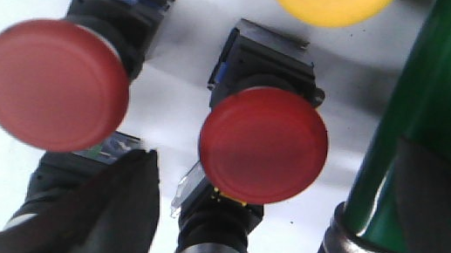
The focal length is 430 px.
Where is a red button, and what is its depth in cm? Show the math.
Pixel: (61, 79)
Endpoints: (62, 21), (62, 151)
Size in pixels = 151 − 21 = 130 px
True size ≈ 3.6 cm
Distance from the camera = focal length × true size / size in pixels = 430 × 3.6 / 130 = 11.9 cm
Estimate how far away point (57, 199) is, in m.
0.162
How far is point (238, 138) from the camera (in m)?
0.119
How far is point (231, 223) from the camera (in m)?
0.174
